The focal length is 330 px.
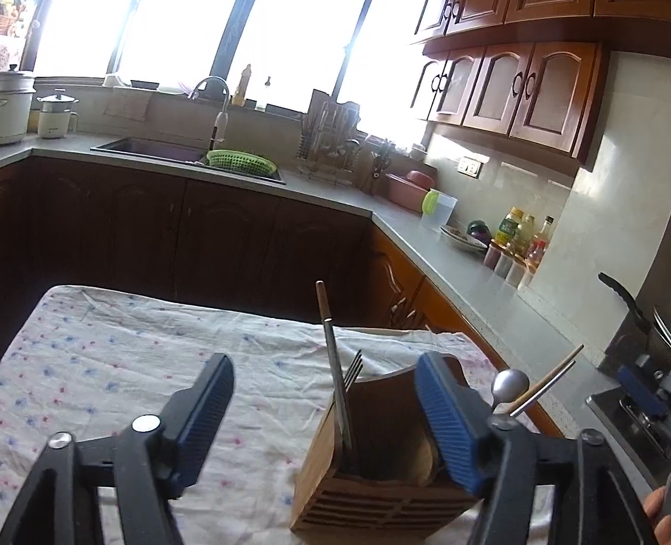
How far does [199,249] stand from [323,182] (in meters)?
0.64

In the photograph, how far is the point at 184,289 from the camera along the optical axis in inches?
47.66

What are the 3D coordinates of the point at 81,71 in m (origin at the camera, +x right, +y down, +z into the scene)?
(-1.428, -1.149, 1.174)

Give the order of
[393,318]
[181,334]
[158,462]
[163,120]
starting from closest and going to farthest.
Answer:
[158,462] → [181,334] → [393,318] → [163,120]

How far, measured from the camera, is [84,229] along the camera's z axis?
978 mm

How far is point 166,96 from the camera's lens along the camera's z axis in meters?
1.27

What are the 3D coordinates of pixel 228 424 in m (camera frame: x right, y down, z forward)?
(-0.112, 0.160, 0.308)

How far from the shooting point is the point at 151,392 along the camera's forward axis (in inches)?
11.83

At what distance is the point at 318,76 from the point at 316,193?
0.86m

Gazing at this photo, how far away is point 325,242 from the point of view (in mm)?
1263

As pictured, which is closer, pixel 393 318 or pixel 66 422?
pixel 66 422

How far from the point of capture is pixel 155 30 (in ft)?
4.03

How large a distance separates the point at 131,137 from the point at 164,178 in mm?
552

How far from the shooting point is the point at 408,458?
21.2cm

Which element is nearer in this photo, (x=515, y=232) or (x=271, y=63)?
(x=515, y=232)

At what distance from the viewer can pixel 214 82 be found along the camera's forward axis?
134.2 cm

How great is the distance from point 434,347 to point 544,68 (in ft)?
3.30

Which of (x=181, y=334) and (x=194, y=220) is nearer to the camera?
(x=181, y=334)

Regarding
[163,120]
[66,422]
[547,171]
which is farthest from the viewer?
[163,120]

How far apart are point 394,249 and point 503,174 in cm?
72.4

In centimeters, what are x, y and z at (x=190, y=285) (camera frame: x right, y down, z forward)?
(-57.2, 5.3, 121.0)

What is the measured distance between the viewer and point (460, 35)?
42.27 inches

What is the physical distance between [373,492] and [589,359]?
0.76 metres
